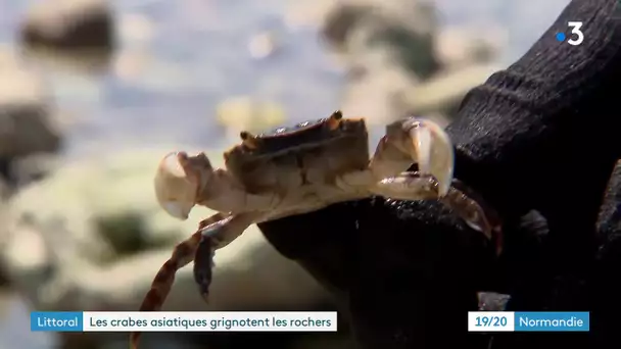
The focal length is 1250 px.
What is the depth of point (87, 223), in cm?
153.8
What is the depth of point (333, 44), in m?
2.306
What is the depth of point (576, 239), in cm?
104.9
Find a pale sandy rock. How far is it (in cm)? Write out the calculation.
Pixel: (248, 115)
Endpoints: (216, 116), (285, 114)
Apparent size = sqrt((285 - 216)**2 + (116 - 114)**2) = 69 px
Real size ~ 11.0 cm
Depth = focal length * real size / apparent size = 1250 * 11.0 / 69 = 199.3 cm
